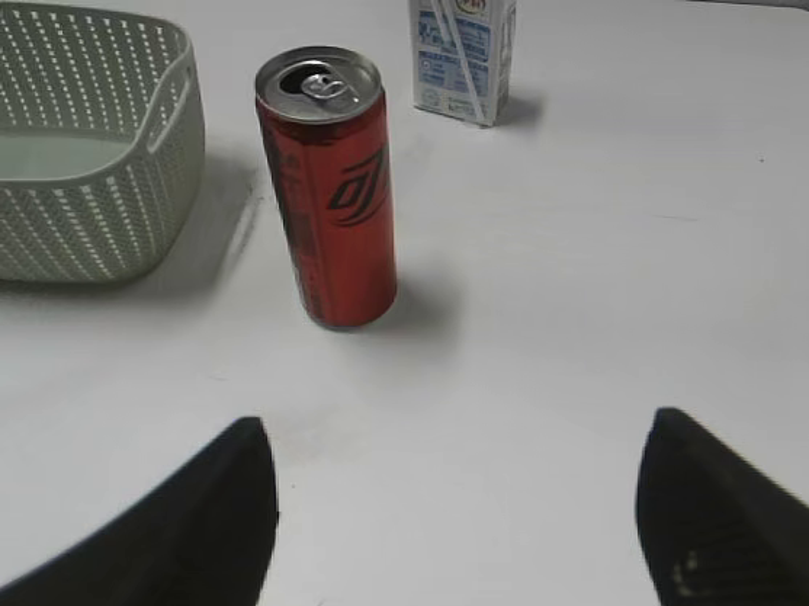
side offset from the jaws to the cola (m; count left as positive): 0.052
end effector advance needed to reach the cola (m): 0.203
